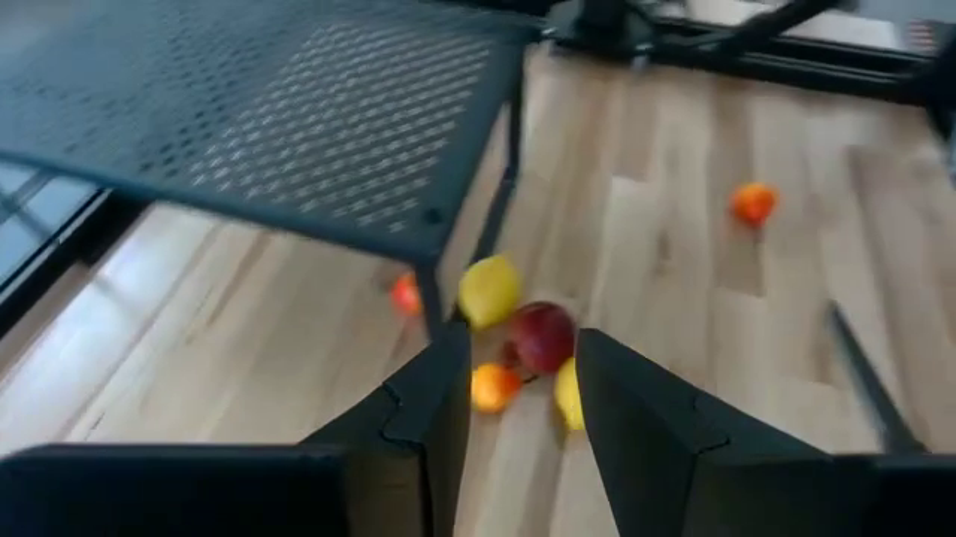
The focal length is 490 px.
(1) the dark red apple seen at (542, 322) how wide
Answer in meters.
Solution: 0.044m.
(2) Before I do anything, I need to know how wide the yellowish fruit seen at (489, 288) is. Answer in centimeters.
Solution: 4.6cm.
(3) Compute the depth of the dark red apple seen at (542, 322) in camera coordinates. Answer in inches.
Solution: 12.6in.
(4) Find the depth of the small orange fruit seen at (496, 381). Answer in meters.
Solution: 0.316m.
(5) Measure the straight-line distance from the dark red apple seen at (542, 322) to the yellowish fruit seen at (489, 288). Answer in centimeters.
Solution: 4.6cm.
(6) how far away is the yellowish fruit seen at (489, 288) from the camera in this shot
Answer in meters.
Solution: 0.341m.
